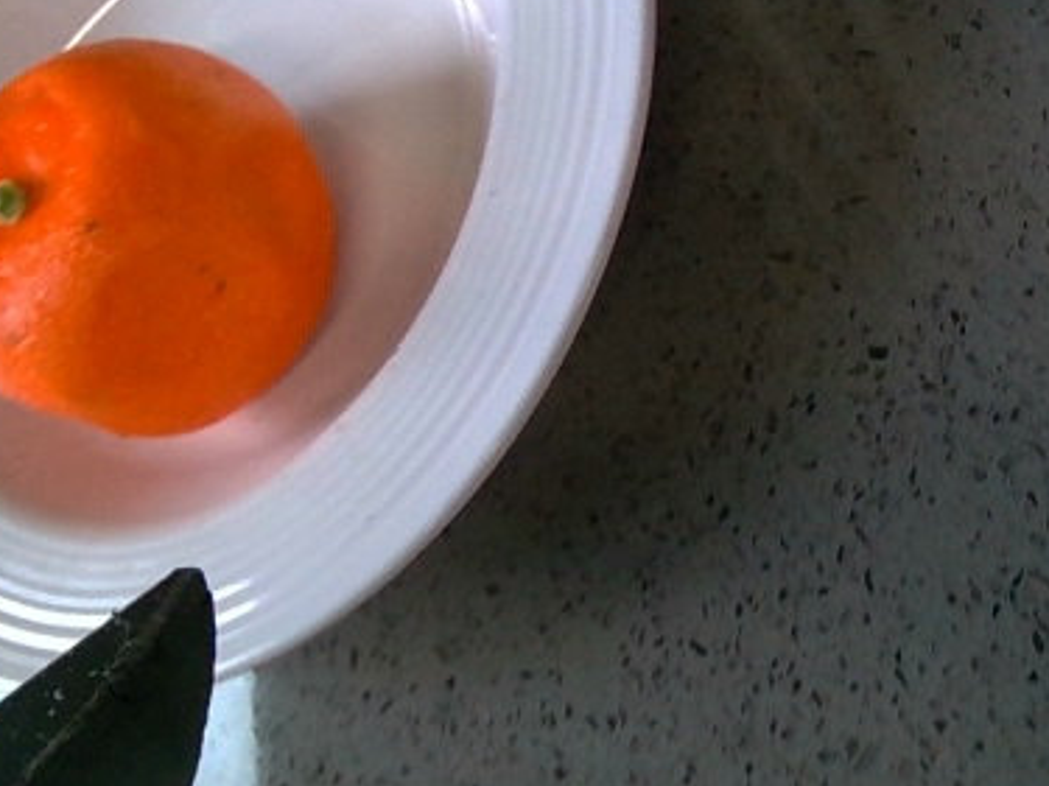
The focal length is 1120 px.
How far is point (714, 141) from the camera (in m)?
0.200
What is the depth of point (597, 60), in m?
0.177
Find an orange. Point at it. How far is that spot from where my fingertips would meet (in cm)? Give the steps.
Where the fingertips would meet: pixel (672, 607), depth ≈ 10.0 cm
Orange: pixel (127, 219), depth ≈ 18.1 cm
Ahead = object depth - fingertip depth = 18.1 - 10.0 = 8.1 cm
Right of the fingertips ≈ -8.2 cm
Down from the fingertips ≈ -4.5 cm
Straight-line distance = sqrt(ahead^2 + right^2 + down^2) = sqrt(8.1^2 + (-8.2)^2 + (-4.5)^2) = 12.4 cm
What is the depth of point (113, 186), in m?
0.180
